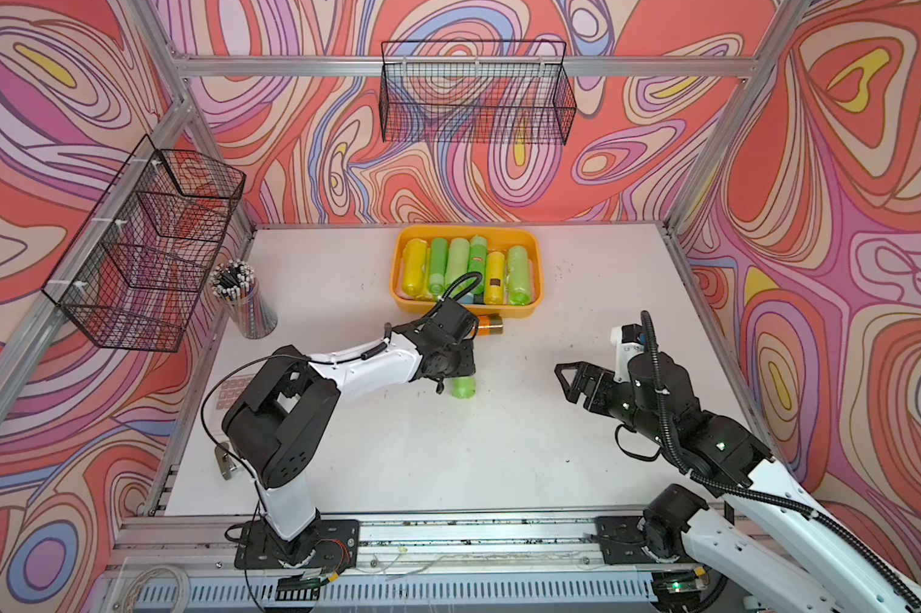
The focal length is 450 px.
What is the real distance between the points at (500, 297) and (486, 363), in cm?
14.5
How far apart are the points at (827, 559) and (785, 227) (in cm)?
61.7
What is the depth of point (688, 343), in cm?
100.6
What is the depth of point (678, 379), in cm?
54.5
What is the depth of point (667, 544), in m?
0.66
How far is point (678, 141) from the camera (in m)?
1.07
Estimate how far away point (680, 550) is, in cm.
65.4
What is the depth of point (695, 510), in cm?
64.6
